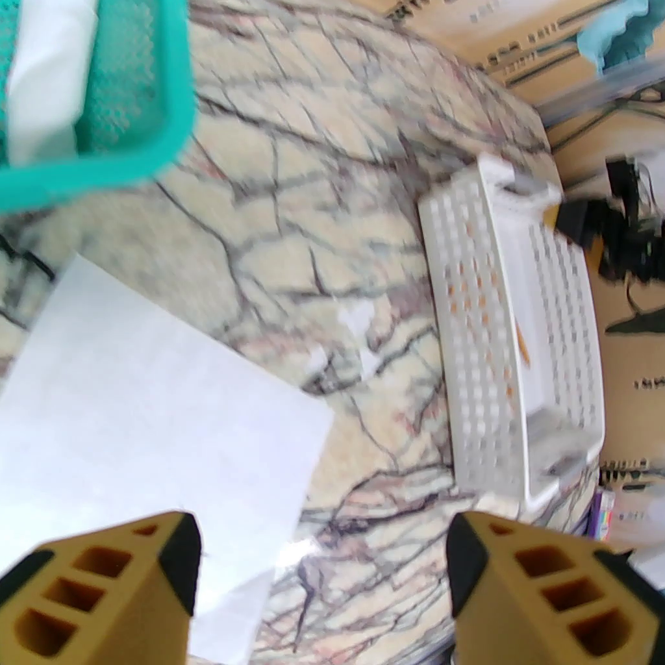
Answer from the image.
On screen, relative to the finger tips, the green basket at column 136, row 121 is higher.
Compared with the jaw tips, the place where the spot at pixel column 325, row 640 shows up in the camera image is lower.
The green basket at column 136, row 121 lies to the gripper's left.
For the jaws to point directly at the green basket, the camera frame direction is up.
